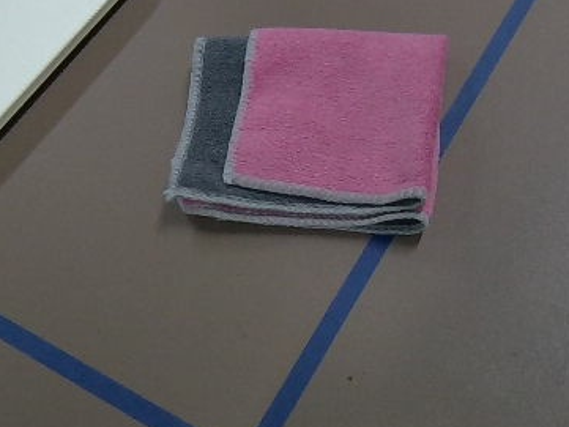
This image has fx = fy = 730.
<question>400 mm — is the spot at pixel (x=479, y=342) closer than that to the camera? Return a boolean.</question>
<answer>True</answer>
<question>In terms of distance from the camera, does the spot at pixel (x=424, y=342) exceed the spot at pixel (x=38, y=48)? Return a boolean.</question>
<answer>False</answer>
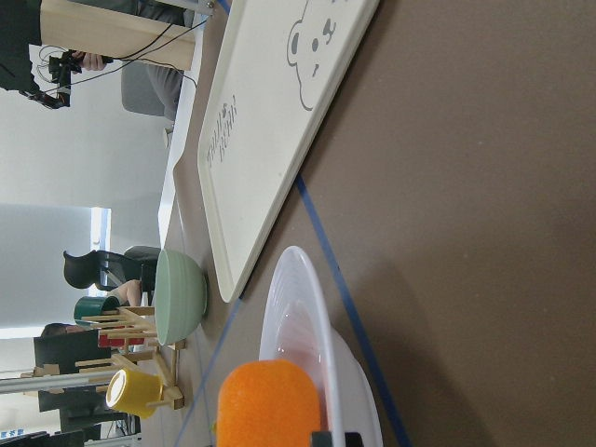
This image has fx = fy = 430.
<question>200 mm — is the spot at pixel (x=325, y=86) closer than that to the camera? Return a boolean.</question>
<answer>False</answer>
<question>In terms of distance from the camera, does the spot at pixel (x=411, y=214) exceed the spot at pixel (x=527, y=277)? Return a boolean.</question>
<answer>True</answer>
